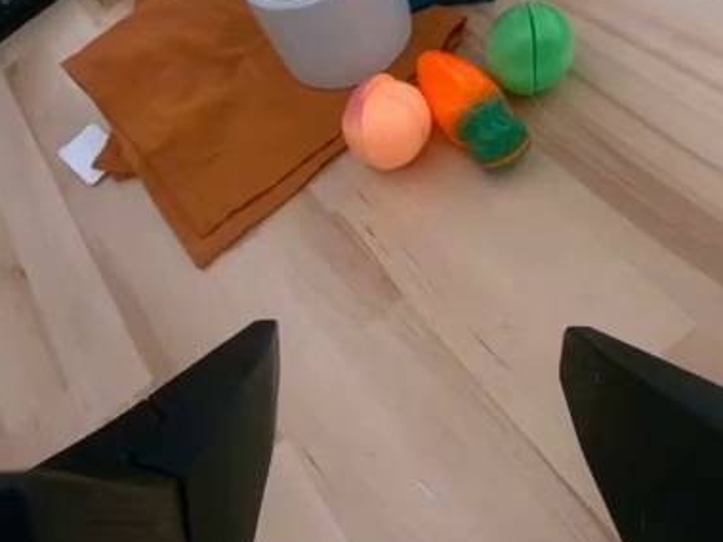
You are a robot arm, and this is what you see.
**Question:** If a cursor that belongs on the peach-coloured ball near (388, 117) sat on the green ball near (533, 46) instead, which way would it be off, left or right?
**Answer:** right

**Question:** Wiping the photo from its left edge toward its right edge, which gets reached sooner, the green ball near (533, 46) or the peach-coloured ball near (388, 117)?
**Answer:** the peach-coloured ball

**Question:** For a narrow frame that holds only half the photo, left or right, which half should go in so the brown cloth near (222, 128) is excluded?
**Answer:** right

